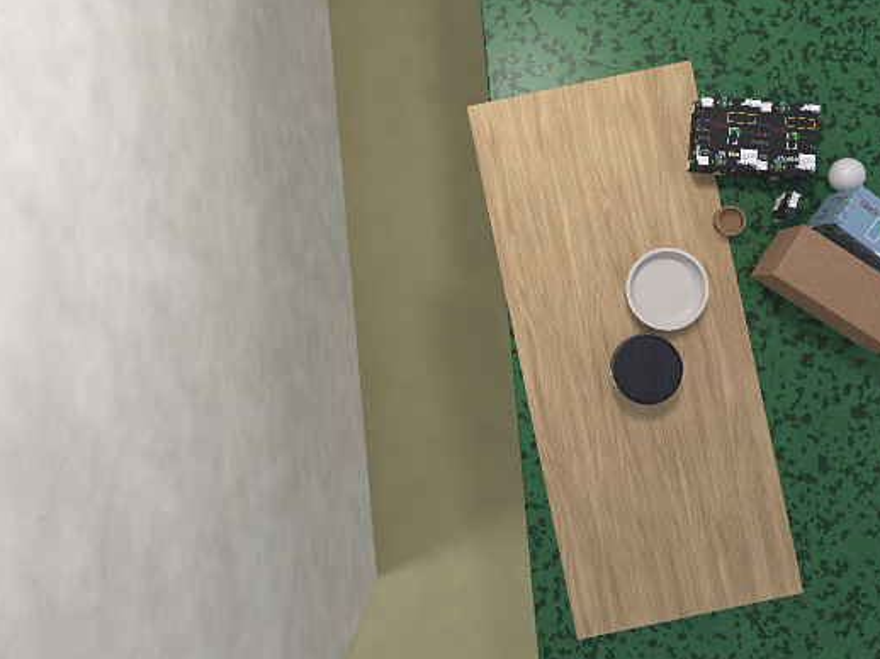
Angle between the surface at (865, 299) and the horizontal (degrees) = 0
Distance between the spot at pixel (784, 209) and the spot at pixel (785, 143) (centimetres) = 7.9
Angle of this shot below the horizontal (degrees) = 85
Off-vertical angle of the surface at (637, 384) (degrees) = 90
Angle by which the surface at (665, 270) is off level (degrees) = 0
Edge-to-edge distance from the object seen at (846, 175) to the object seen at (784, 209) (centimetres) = 5.0
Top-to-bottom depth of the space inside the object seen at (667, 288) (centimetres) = 1.8
